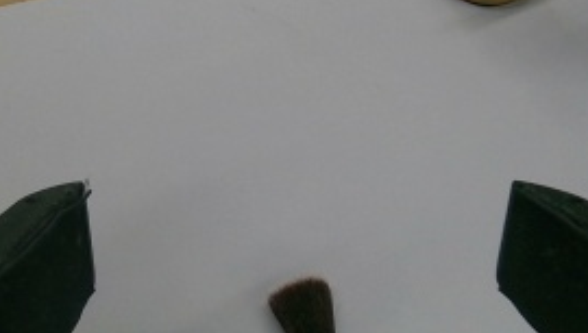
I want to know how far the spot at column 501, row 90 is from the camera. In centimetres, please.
32.5 cm
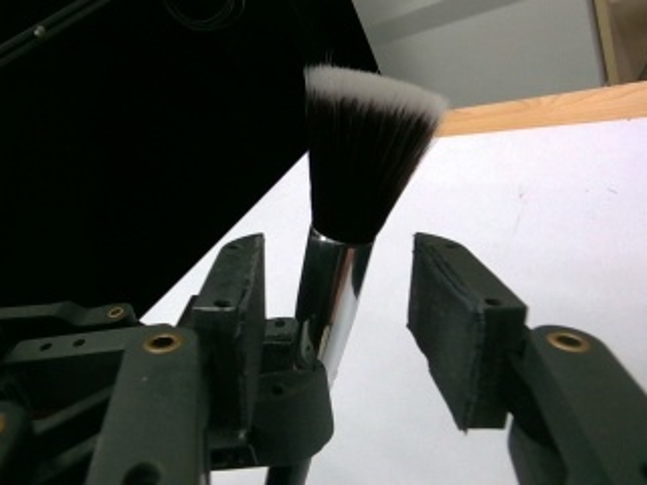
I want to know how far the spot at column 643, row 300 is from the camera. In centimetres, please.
24.8 cm
